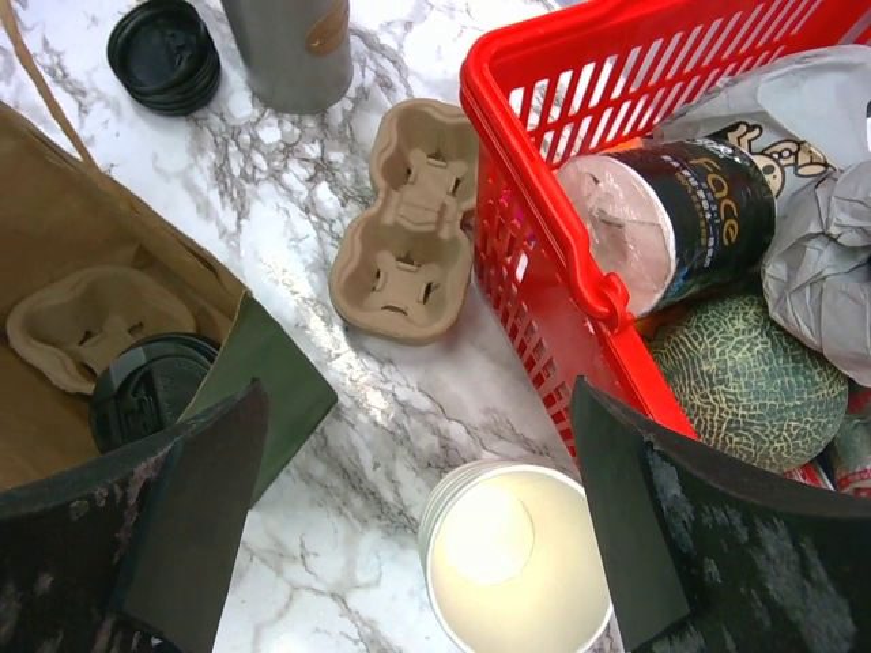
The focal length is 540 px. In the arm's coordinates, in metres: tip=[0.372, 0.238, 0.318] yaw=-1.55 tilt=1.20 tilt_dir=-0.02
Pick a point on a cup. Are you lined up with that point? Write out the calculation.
Cup: pixel (539, 585)
Where the gripper would land if lowered straight down: (394, 471)
Error right in the image ≈ 0.062 m
Error up in the image ≈ -0.063 m
Image right, in the arm's axes = (cos(yaw), sin(yaw)) = (cos(-1.55), sin(-1.55)) = (0.021, -1.000)
Image up, in the arm's axes = (-sin(yaw), cos(yaw)) = (1.000, 0.021)
Move = error right × image right + error up × image up = 0.062 × (0.021, -1.000) + (-0.063) × (1.000, 0.021) = (-0.062, -0.063) m
Goal = tip + move = (0.372, 0.238) + (-0.062, -0.063) = (0.310, 0.175) m
Length of the move = √((-0.062)² + (-0.063)²) = 0.088 m
Lined up (within 0.02 m)? 0.088 ≥ 0.02, so no
